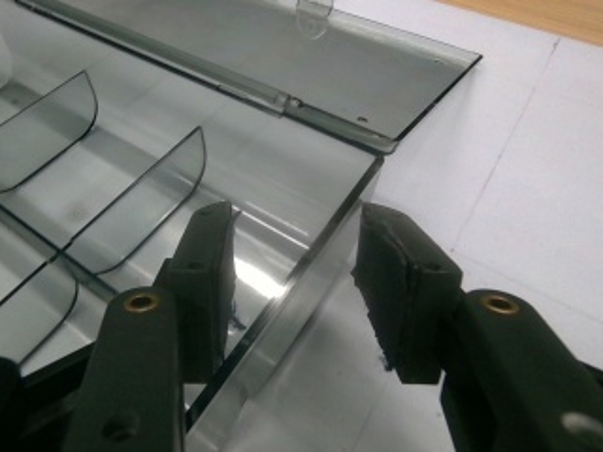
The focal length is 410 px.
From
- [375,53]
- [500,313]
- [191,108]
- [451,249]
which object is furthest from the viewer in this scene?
[375,53]

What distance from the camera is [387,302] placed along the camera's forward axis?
0.264 feet

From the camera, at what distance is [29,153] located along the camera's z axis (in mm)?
145

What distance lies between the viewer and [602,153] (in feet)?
0.56

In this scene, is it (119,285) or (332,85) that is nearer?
(119,285)

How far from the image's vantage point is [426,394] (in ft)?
0.38

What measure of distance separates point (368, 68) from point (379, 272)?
0.14m

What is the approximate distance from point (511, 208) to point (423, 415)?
82 millimetres

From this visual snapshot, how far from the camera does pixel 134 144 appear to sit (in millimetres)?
161

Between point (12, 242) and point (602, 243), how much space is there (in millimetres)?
200

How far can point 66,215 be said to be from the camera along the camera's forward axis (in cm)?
14.0

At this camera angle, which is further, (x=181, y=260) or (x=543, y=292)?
(x=543, y=292)

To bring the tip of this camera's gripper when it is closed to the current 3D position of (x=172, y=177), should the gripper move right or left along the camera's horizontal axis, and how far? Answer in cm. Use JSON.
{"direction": "left", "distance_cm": 4.0}

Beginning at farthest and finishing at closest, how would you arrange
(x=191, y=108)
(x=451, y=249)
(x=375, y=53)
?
(x=375, y=53), (x=191, y=108), (x=451, y=249)

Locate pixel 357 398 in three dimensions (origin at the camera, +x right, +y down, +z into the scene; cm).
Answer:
(1.5, 4.7, 11.2)

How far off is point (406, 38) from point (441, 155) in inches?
3.25

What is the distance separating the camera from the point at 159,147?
160 millimetres

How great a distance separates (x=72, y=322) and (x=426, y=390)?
10.4 centimetres

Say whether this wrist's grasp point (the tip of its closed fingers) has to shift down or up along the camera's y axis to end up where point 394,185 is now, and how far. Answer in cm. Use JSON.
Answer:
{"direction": "up", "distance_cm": 2.2}

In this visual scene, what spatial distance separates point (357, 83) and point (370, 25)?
5.1cm

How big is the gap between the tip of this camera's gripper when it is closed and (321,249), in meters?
0.03

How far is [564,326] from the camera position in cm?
12.8

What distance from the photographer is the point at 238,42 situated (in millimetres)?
208

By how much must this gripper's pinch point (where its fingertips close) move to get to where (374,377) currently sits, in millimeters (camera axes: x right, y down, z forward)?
(22, 36, 3)

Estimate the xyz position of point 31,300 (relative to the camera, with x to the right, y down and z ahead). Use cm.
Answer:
(-7.3, 2.0, 10.3)

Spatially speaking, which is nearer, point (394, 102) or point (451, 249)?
point (451, 249)

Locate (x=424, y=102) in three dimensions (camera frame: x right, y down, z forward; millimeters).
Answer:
(54, -54, 185)
